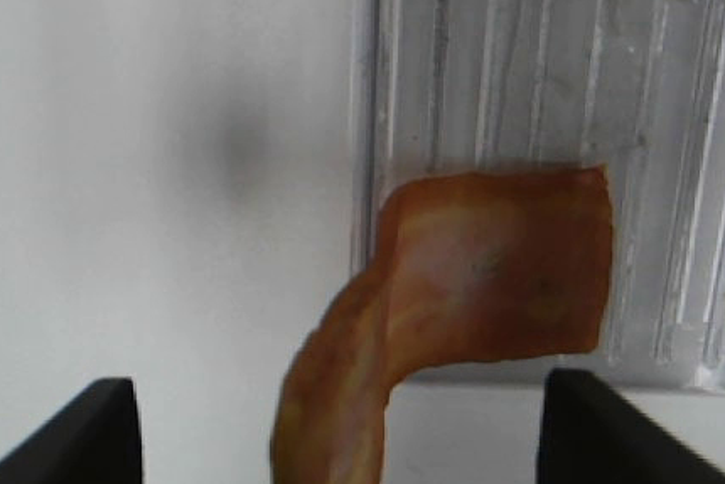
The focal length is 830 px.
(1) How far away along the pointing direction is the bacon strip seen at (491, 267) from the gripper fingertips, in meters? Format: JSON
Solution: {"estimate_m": 0.062}
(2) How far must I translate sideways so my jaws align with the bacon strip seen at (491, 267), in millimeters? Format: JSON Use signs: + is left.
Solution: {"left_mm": -35}
